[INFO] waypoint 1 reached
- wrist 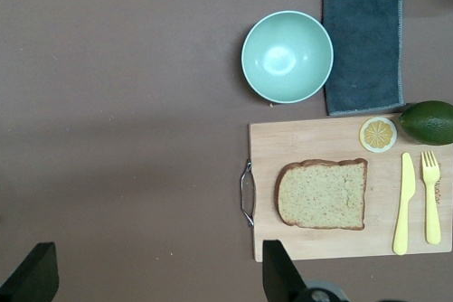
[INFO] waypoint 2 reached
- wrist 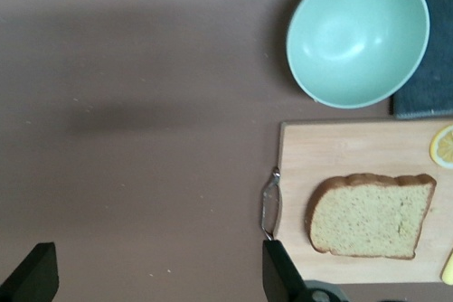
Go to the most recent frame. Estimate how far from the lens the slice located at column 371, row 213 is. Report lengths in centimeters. 42.3 cm
